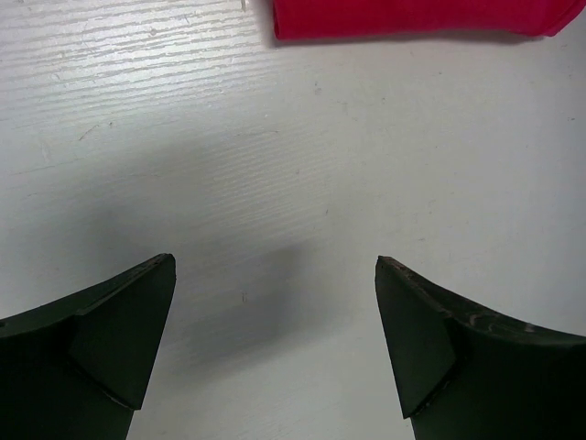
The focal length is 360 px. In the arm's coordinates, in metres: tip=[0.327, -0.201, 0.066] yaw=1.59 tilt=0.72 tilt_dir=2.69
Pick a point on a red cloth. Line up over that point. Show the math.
Red cloth: at (299, 18)
Where the gripper would land: (241, 231)
Error right in the image ≈ 0.025 m
Error up in the image ≈ 0.103 m
Image right, in the arm's axes = (cos(yaw), sin(yaw)) = (cos(1.59), sin(1.59)) = (-0.019, 1.000)
Image up, in the arm's axes = (-sin(yaw), cos(yaw)) = (-1.000, -0.019)
Move = error right · image right + error up · image up = 0.025 · (-0.019, 1.000) + 0.103 · (-1.000, -0.019) = (-0.103, 0.023) m
New position = tip + move = (0.327, -0.201) + (-0.103, 0.023) = (0.224, -0.178) m
Length of the move = √((-0.103)² + 0.023²) = 0.106 m
Lined up before moving (within 0.02 m)? 0.106 ≥ 0.02, so no
